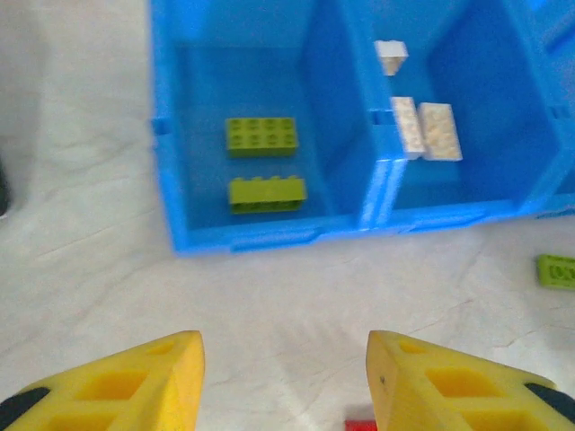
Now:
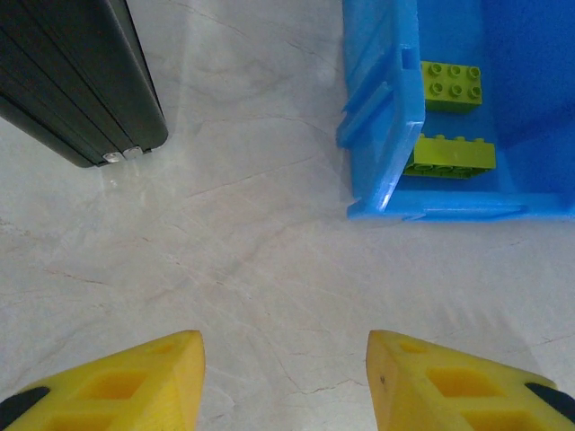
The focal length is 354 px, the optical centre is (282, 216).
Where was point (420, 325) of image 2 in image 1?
[264, 344]
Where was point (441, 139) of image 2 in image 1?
[258, 180]
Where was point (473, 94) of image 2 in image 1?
[287, 140]
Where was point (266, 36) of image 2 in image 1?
[112, 111]
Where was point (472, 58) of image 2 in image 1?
[296, 109]
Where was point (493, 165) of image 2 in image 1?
[304, 196]
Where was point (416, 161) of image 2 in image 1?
[232, 201]
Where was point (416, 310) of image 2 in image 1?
[259, 331]
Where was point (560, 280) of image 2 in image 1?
[392, 287]
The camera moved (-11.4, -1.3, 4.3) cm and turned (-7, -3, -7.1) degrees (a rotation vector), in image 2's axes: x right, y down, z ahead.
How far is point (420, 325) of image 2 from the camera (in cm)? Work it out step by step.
Same point in image 1: (264, 344)
Lens distortion: small
Without the rotation = (264, 344) rotated by (7, 3, 7.1) degrees = (270, 295)
Shift in x = 270 − 420 = -150 px
Pixels from centre = 270 − 282 = -12 px
Depth = (focal length × move right − pixels from centre × move ahead) / shift = (354 × (-11.4) − (-12) × 4.3) / (-150) = (-4035.6 − (-51.6)) / (-150) = -3984 / (-150) = 26.6 cm
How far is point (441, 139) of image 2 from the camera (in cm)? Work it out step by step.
Same point in image 1: (258, 180)
Lens distortion: small
Without the rotation = (258, 180) rotated by (7, 3, 7.1) degrees = (284, 134)
Shift in x = 284 − 441 = -157 px
Pixels from centre = 284 − 282 = 2 px
Depth = (focal length × move right − pixels from centre × move ahead) / shift = (354 × (-11.4) − 2 × 4.3) / (-157) = (-4035.6 − 8.6) / (-157) = -4044.2 / (-157) = 25.8 cm
